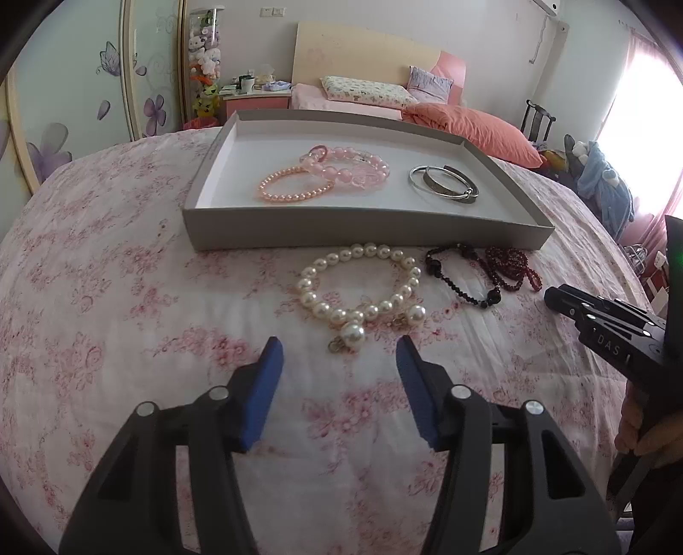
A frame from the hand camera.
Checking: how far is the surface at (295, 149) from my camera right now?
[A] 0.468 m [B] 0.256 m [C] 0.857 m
B
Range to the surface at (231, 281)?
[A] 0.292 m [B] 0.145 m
B
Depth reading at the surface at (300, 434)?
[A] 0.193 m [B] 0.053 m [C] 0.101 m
C
